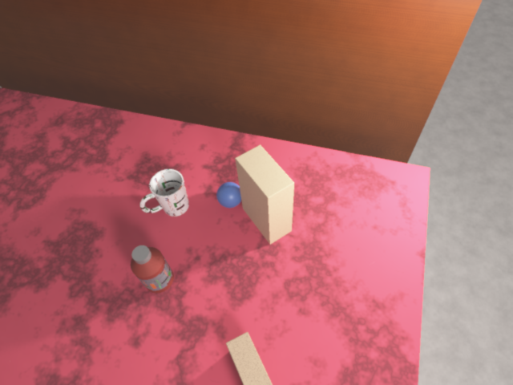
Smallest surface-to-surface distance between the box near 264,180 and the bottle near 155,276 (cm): 19.6
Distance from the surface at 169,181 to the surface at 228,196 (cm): 13.7
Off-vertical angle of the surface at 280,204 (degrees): 0
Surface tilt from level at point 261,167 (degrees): 0
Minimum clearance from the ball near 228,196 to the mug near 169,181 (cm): 6.5
